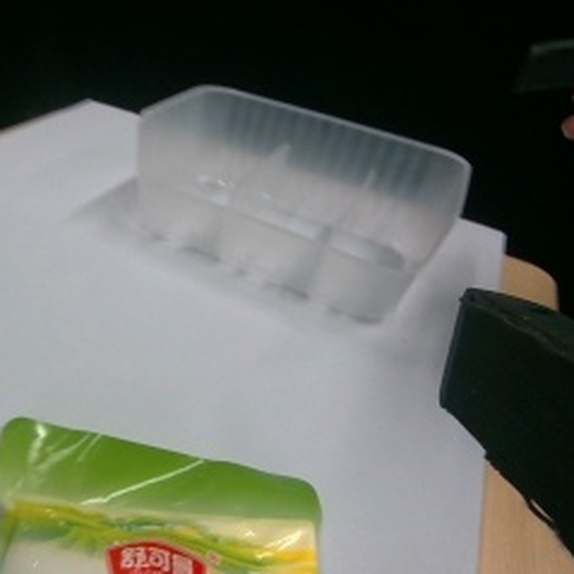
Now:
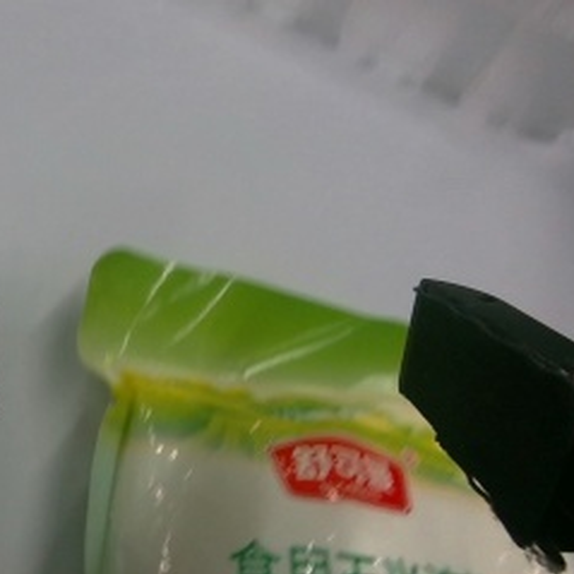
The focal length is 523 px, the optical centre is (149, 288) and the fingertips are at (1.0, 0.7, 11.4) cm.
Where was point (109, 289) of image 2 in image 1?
[10, 445]
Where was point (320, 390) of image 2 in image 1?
[157, 512]
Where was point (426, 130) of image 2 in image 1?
[279, 321]
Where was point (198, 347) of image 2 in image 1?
[71, 482]
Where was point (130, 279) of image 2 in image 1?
[25, 437]
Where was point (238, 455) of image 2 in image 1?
[83, 552]
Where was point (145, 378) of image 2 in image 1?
[29, 504]
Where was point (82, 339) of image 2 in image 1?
out of view
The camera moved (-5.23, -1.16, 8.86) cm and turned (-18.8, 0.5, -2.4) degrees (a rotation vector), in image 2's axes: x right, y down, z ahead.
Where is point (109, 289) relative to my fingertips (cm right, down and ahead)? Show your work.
In image 1: (10, 445)
Lens distortion: small
Without the rotation = (10, 445) rotated by (18.8, -0.5, 2.4) degrees = (8, 263)
Parallax in x = 8 - 109 = -101 px
Pixels from centre = 8 - 149 = -141 px
Depth = (focal length · move right - pixels from centre · move ahead) / parallax = (523 · (-5.23) - (-141) · 8.86) / (-101) = (-2735.29 - (-1249.26)) / (-101) = -1486.03 / (-101) = 14.7 cm
Right of the camera = (x - centre x) · depth / focal length = (109 - 149) · 14.7 / 523 = -1.1 cm
Down from the camera = (y - centre y) · depth / focal length = (289 - 288) · 14.7 / 523 = 0.0 cm
Offset = (right, down, depth) - fingertips = (-1.1, 0.0, 14.7) - (1.0, 0.7, 11.4) = (-2.1, -0.7, 3.3) cm
Between the fingers? no
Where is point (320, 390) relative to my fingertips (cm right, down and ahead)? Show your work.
In image 1: (157, 512)
Lens distortion: small
Without the rotation = (157, 512) rotated by (18.8, -0.5, 2.4) degrees = (147, 328)
Parallax in x = 147 - 320 = -173 px
Pixels from centre = 147 - 149 = -2 px
Depth = (focal length · move right - pixels from centre · move ahead) / parallax = (523 · (-5.23) - (-2) · 8.86) / (-173) = (-2735.29 - (-17.72)) / (-173) = -2717.57 / (-173) = 15.7 cm
Right of the camera = (x - centre x) · depth / focal length = (320 - 149) · 15.7 / 523 = 5.1 cm
Down from the camera = (y - centre y) · depth / focal length = (390 - 288) · 15.7 / 523 = 3.1 cm
Offset = (right, down, depth) - fingertips = (5.1, 3.1, 15.7) - (1.0, 0.7, 11.4) = (4.1, 2.4, 4.3) cm
Between the fingers? no
